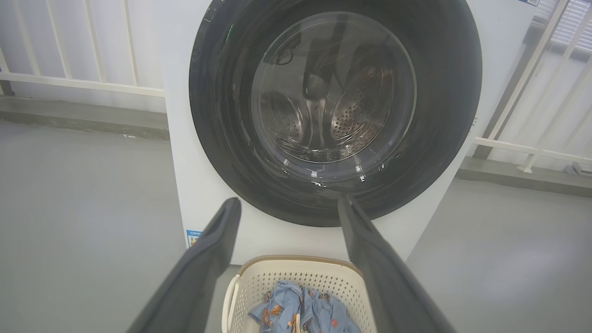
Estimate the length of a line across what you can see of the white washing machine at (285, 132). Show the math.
Physical span ≈ 54.8 cm
Edge pixels: (170, 132), (478, 132)
Span in pixels = 478 - 170 = 308 px
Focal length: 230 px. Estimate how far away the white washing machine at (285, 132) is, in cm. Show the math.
Depth = focal length * physical span / span in pixels = 230 * 54.8 / 308 = 40.9 cm
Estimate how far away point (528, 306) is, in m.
0.59
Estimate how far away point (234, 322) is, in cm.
38.5
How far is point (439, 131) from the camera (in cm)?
38.0
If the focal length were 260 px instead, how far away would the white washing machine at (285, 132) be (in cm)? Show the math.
Depth = focal length * physical span / span in pixels = 260 * 54.8 / 308 = 46.3 cm
